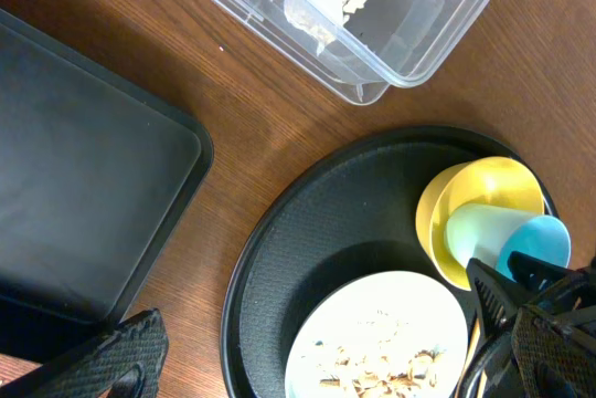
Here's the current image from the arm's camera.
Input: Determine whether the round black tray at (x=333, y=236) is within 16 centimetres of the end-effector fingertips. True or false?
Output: False.
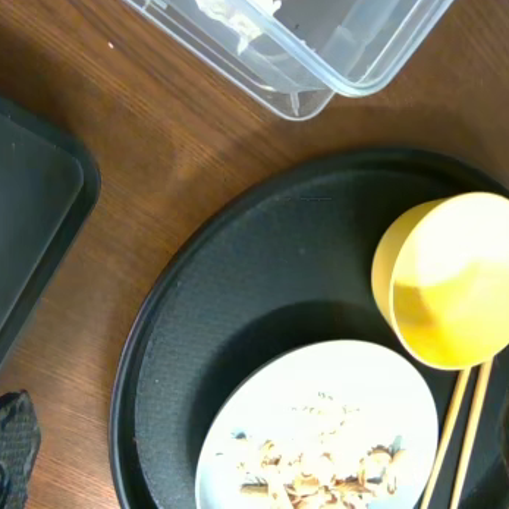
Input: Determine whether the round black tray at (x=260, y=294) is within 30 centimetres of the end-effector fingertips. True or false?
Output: True.
